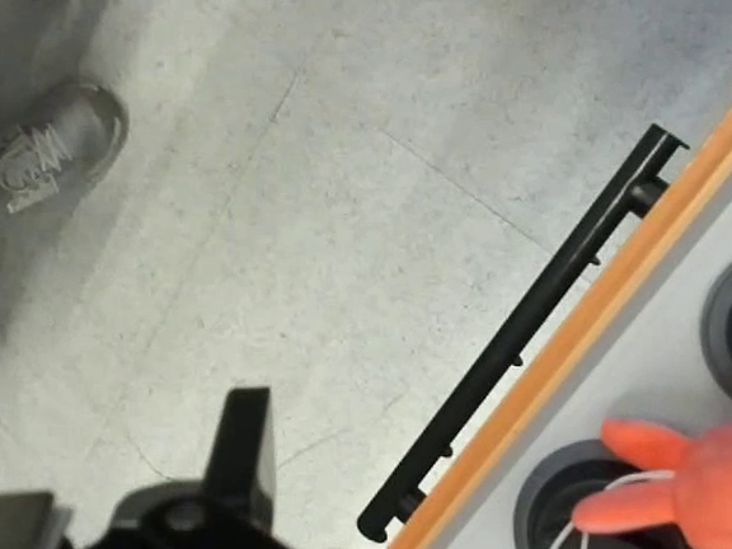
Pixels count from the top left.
[request] The surface at (712, 201) from the plush toy near (728, 493), distance?
A) 30cm
B) 57cm
C) 8cm
D) 15cm
[reply] C
[request] Checking: how far is the plush toy near (728, 493) from my camera right now?
A) 22cm
B) 45cm
[reply] A
[request] I'd like the distance from the camera to the surface at (714, 214).
A) 25cm
B) 156cm
C) 46cm
D) 85cm
[reply] A
[request] between the surface at (712, 201) and the surface at (192, 378) which is further from camera
A) the surface at (192, 378)
B) the surface at (712, 201)
[reply] A
[request] From where the camera sits, does the surface at (266, 539) lie nearer than the surface at (506, 524)?
A) Yes
B) No
[reply] A
[request] From where this photo was taken, how far away is the surface at (33, 146)?
A) 100cm
B) 160cm
[reply] A
